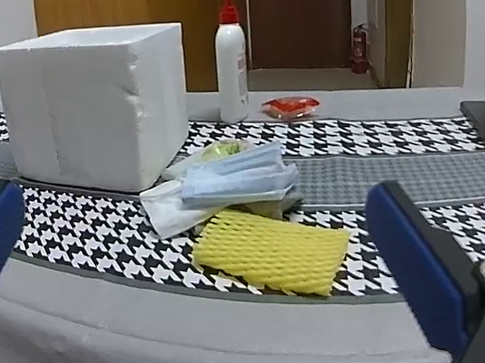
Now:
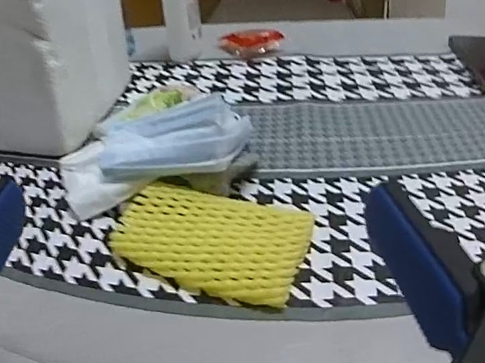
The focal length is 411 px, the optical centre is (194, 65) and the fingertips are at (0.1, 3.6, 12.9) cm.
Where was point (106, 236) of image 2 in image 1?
[185, 250]
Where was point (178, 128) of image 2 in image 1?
[246, 167]
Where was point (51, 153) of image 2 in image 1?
[130, 189]
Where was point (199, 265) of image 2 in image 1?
[264, 265]
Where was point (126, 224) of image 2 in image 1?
[206, 237]
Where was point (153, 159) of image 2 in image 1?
[226, 190]
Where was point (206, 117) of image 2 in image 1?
[268, 158]
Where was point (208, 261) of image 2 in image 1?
[271, 262]
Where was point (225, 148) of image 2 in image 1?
[282, 182]
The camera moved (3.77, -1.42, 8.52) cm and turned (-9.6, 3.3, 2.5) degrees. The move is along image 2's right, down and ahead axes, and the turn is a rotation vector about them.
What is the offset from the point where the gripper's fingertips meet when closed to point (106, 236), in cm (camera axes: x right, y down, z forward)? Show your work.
In image 1: (185, 250)
Lens distortion: too large to triangulate
Depth: about 25.3 cm
Right of the camera: about -5.9 cm
Down from the camera: about 11.5 cm
From the fingertips = (right, down, depth) - fingertips = (-5.9, 11.5, 25.3) - (0.1, 3.6, 12.9) = (-6.0, 7.9, 12.4) cm
Would the fingertips close on that exact spot? no
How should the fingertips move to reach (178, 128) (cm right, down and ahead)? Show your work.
In image 1: (246, 167)
Lens distortion: small
Without the rotation = (246, 167) rotated by (9.6, -3.3, -2.5) degrees = (224, 94)
Disparity in x = 224 - 178 = 46 px
Pixels from centre = 224 - 194 = 30 px
Depth = (focal length * move right - pixels from centre * move ahead) / disparity = (411 * 3.77 - 30 * 8.52) / 46 = (1549.47 - 255.6) / 46 = 1293.87 / 46 = 28.1 cm
Right of the camera = (x - centre x) * depth / focal length = (178 - 194) * 28.1 / 411 = -1.1 cm
Down from the camera = (y - centre y) * depth / focal length = (128 - 65) * 28.1 / 411 = 4.3 cm
From the fingertips = (right, down, depth) - fingertips = (-1.1, 4.3, 28.1) - (0.1, 3.6, 12.9) = (-1.2, 0.7, 15.2) cm
Would the fingertips close on that exact spot? no
